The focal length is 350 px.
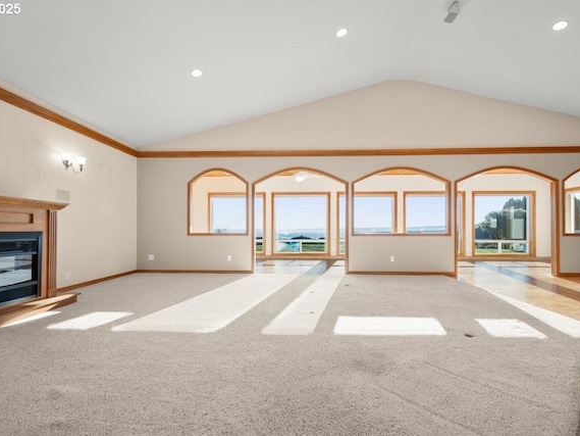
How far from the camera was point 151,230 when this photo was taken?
7942 mm

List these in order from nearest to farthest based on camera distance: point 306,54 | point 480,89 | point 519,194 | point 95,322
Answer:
point 95,322, point 306,54, point 480,89, point 519,194

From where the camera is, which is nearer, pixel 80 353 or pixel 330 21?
pixel 80 353

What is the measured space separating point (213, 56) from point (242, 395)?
4528 mm

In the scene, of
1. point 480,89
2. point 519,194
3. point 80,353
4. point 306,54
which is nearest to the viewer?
point 80,353

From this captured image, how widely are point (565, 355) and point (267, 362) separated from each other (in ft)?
7.75

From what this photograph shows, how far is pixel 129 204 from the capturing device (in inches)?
301

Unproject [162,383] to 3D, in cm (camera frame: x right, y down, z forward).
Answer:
(-83, 108, 231)

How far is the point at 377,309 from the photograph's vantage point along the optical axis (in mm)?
4322

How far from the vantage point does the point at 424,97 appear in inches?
291

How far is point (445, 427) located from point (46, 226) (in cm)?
483

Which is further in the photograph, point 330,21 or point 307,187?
point 307,187

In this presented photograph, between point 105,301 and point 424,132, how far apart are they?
262 inches

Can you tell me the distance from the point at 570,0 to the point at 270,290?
5.51 metres

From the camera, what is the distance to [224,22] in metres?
4.35

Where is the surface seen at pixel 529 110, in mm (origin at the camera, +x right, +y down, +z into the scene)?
(4959, -2214, 7120)

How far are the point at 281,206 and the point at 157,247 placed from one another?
16.1 feet

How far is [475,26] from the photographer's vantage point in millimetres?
5020

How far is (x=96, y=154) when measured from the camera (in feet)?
21.2

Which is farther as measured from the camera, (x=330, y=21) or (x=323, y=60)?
(x=323, y=60)

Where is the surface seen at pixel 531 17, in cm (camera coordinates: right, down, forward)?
(319, -263, 454)

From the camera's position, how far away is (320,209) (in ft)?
38.6

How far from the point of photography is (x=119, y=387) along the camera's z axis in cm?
226
